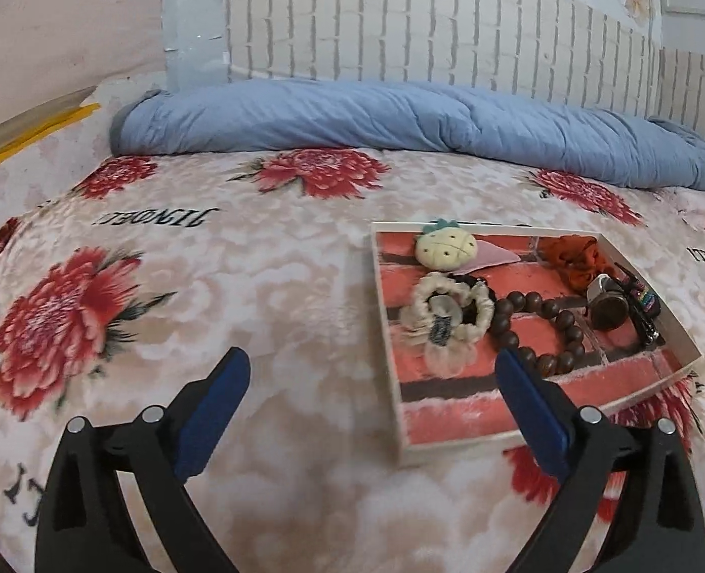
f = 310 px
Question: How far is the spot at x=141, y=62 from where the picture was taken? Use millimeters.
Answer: ~663 millimeters

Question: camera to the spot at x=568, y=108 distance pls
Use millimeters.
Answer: ~673 millimeters

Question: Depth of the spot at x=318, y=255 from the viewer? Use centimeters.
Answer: ~34 centimeters

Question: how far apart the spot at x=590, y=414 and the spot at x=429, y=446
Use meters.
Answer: ~0.10 meters

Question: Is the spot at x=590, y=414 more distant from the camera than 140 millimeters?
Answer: no

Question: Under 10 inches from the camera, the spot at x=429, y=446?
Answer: yes

